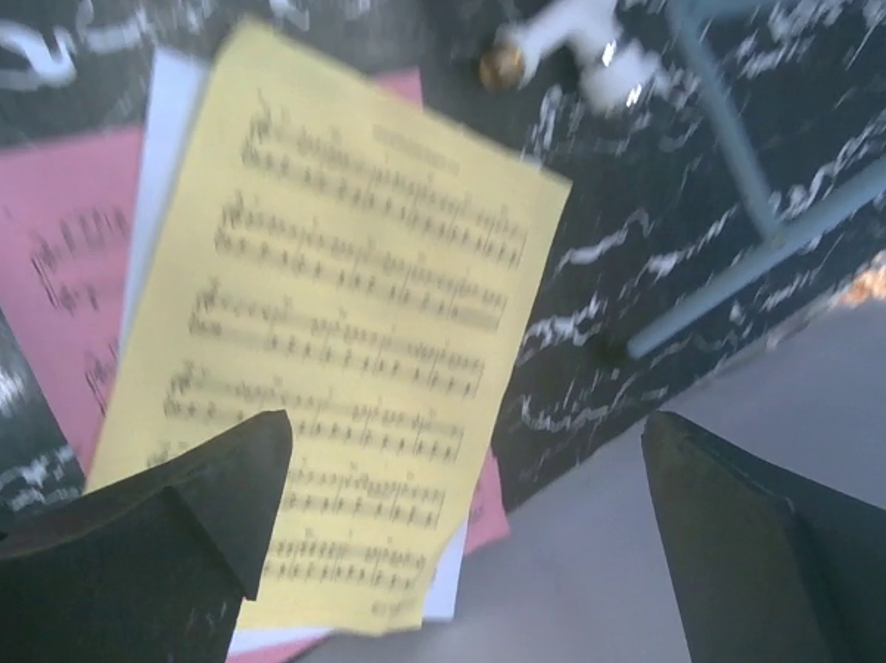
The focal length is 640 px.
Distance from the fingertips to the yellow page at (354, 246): 20.5 centimetres.
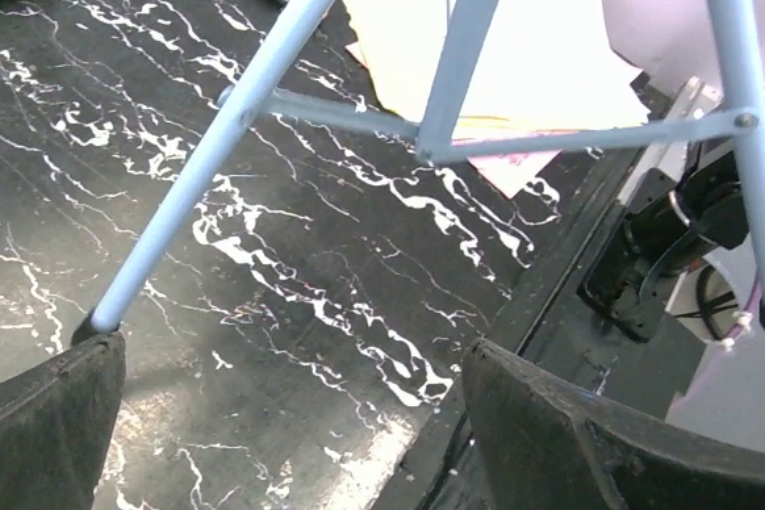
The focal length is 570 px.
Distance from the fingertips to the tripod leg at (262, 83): 11.6 centimetres.
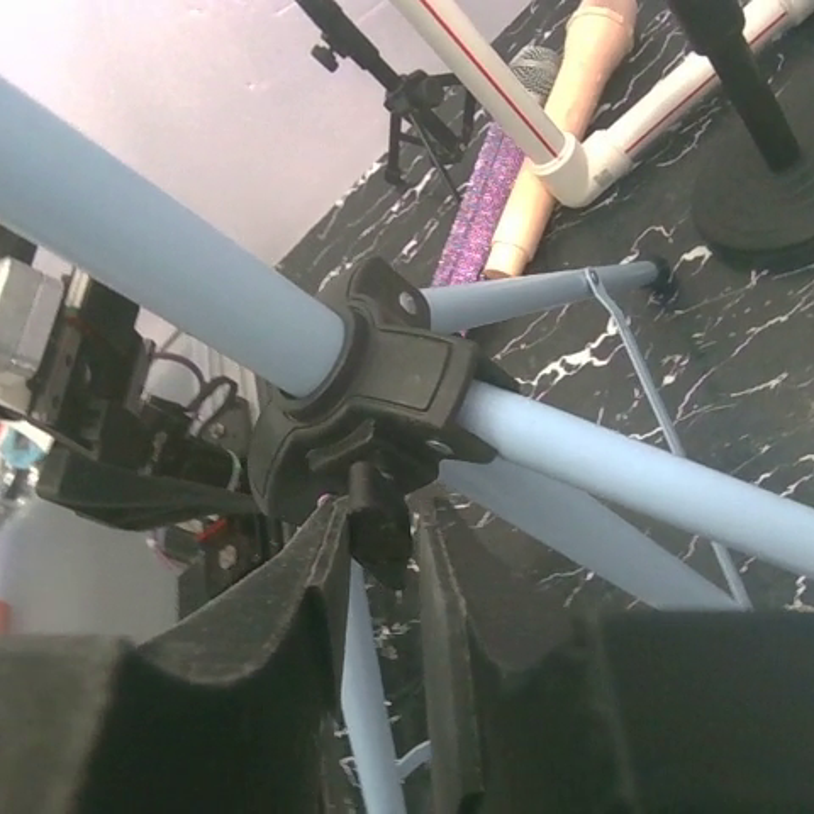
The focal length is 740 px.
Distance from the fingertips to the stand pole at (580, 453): 4.0 centimetres.
